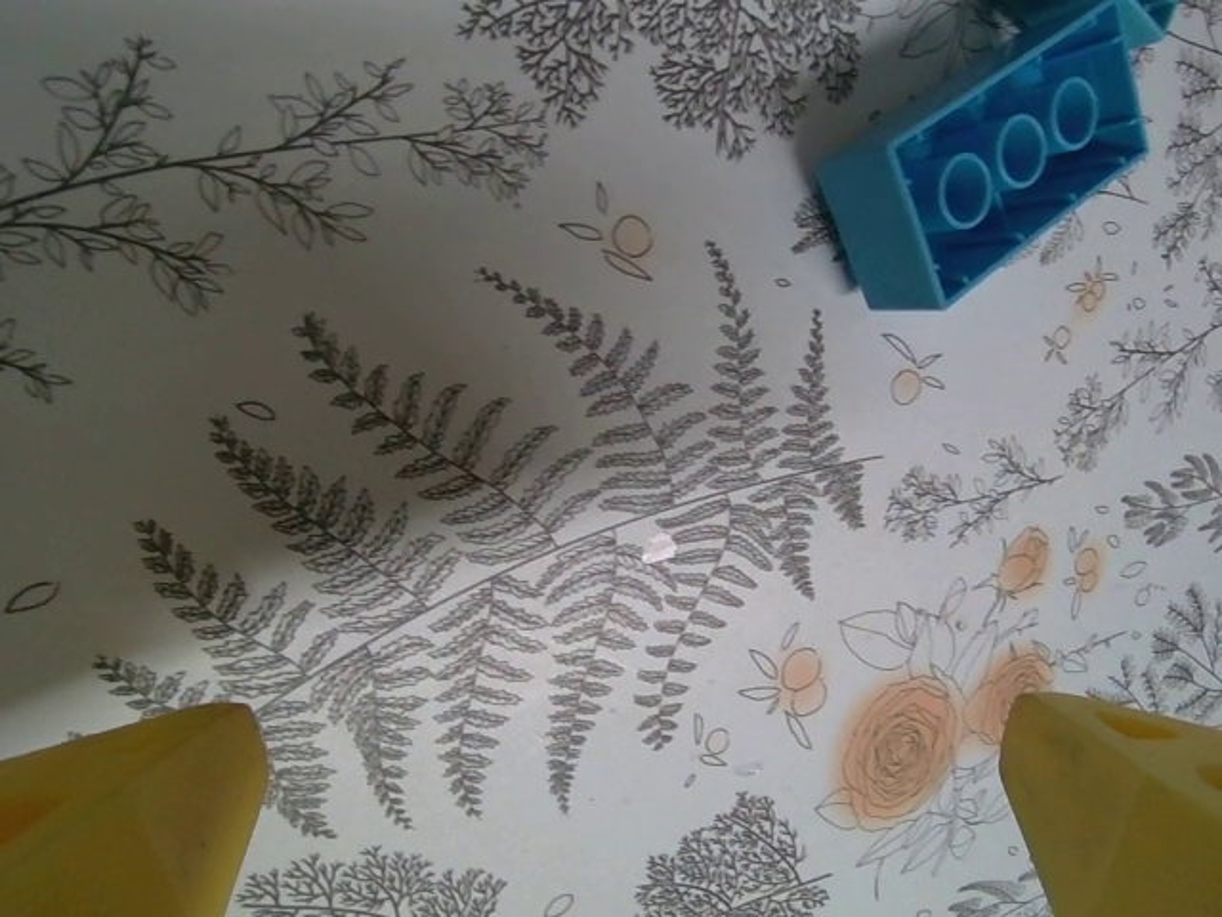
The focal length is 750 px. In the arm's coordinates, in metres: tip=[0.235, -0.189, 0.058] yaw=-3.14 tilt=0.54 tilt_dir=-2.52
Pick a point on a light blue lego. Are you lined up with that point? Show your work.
Light blue lego: at (965, 172)
Spot straight below the gripper: (518, 618)
Error right in the image ≈ 0.080 m
Error up in the image ≈ 0.079 m
Image right, in the arm's axes = (cos(yaw), sin(yaw)) = (cos(-3.14), sin(-3.14)) = (-1.000, -0.002)
Image up, in the arm's axes = (-sin(yaw), cos(yaw)) = (0.002, -1.000)
Move = error right × image right + error up × image up = 0.080 × (-1.000, -0.002) + 0.079 × (0.002, -1.000) = (-0.080, -0.079) m
Goal = tip + move = (0.235, -0.189) + (-0.080, -0.079) = (0.155, -0.268) m
Distance to move = √((-0.080)² + (-0.079)²) = 0.112 m
Lined up (within 0.02 m)? 0.112 ≥ 0.02, so no
